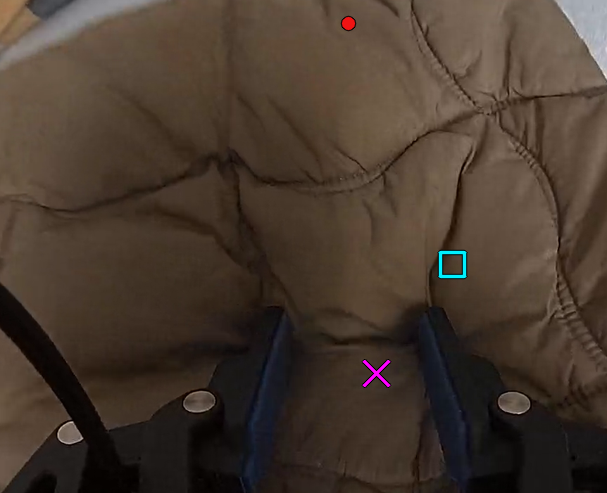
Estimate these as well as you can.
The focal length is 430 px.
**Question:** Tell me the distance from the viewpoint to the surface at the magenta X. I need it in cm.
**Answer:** 12.3cm

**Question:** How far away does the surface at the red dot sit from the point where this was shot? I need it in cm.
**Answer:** 12.6cm

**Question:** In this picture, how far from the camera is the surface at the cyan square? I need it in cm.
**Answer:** 11.7cm

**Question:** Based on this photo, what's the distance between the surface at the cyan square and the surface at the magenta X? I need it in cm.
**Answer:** 3.9cm

